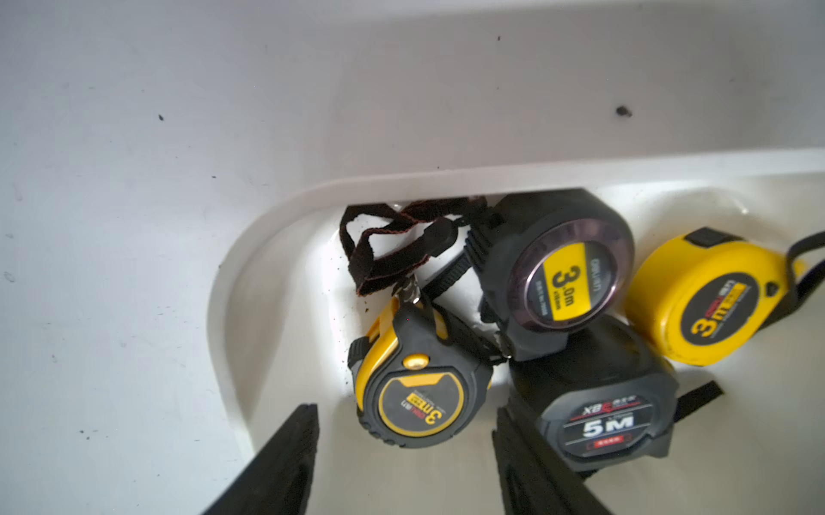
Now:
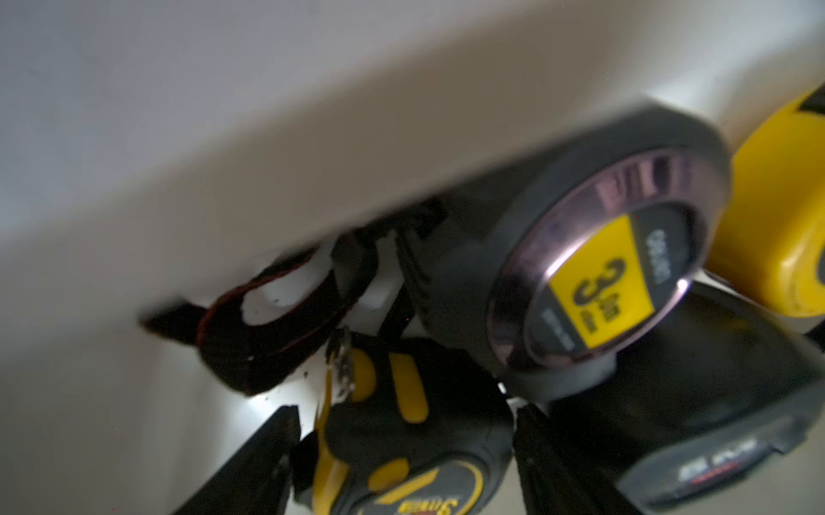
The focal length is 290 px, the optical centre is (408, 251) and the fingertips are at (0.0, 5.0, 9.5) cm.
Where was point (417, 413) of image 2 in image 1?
[442, 333]
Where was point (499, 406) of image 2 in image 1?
[486, 357]
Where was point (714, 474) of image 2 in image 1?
[608, 442]
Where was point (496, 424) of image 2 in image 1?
[482, 366]
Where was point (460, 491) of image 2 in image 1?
[446, 407]
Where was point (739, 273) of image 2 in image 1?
[642, 322]
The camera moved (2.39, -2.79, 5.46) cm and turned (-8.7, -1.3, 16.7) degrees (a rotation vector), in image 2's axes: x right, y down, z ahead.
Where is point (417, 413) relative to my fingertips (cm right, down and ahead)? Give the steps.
In image 1: (442, 333)
Lens distortion: small
Without the rotation = (442, 333) rotated by (8.7, 1.3, -16.7) degrees = (463, 274)
Shift in y = 274 − 413 = -139 px
Pixels from centre = 274 − 251 = 23 px
Depth = (focal length × move down − pixels from centre × move ahead) / shift = (290 × (-2.79) − 23 × 5.46) / (-139) = (-809.1 − 125.58) / (-139) = -934.68 / (-139) = 6.7 cm
Right of the camera ≈ 0.2 cm
Down from the camera ≈ 3.5 cm
From the fingertips = (right, down, depth) − fingertips = (0.2, 3.5, 6.7) − (0.0, 5.0, 9.5) = (0.2, -1.5, -2.8) cm
Between the fingers? no
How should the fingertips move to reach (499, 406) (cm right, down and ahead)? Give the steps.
In image 1: (486, 357)
Lens distortion: small
Without the rotation = (486, 357) rotated by (8.7, 1.3, -16.7) degrees = (510, 284)
Shift in y = 284 − 406 = -122 px
Pixels from centre = 284 − 251 = 33 px
Depth = (focal length × move down − pixels from centre × move ahead) / shift = (290 × (-2.79) − 33 × 5.46) / (-122) = (-809.1 − 180.18) / (-122) = -989.28 / (-122) = 8.1 cm
Right of the camera ≈ 2.6 cm
Down from the camera ≈ 4.1 cm
From the fingertips = (right, down, depth) − fingertips = (2.6, 4.1, 8.1) − (0.0, 5.0, 9.5) = (2.6, -0.9, -1.4) cm
Between the fingers? maybe
